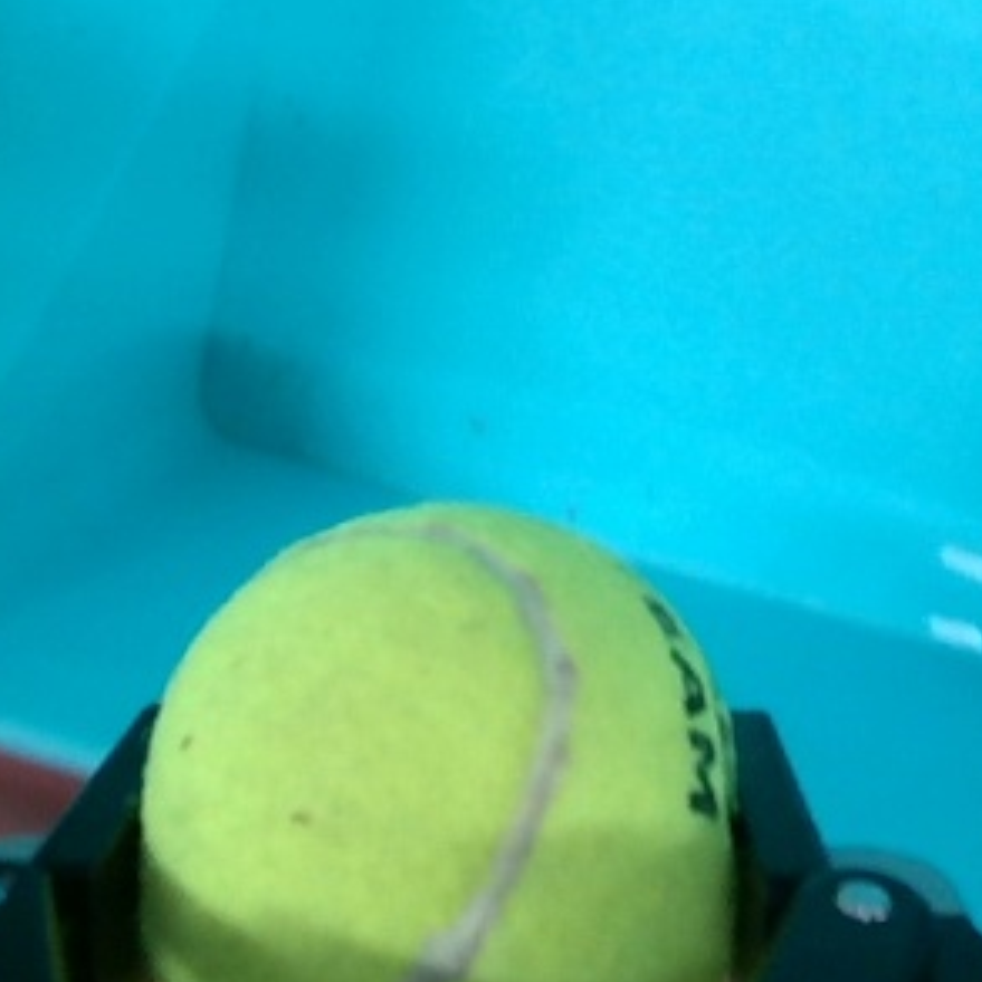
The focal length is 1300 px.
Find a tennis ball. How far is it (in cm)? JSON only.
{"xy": [444, 782], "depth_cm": 11.7}
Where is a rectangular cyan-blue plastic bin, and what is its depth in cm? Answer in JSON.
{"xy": [859, 51], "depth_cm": 24.4}
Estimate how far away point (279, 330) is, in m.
0.271
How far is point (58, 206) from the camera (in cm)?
20.5
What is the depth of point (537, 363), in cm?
26.7
